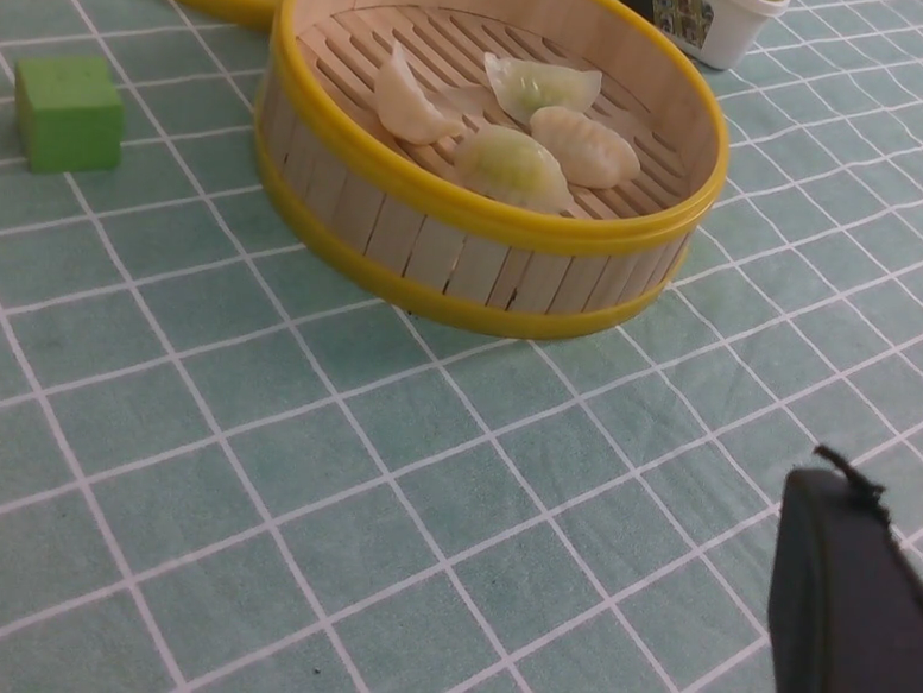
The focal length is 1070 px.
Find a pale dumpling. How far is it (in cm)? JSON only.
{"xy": [590, 150], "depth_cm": 50.8}
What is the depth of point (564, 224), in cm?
42.9
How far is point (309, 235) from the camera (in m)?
0.46
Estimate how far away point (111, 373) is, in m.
0.39
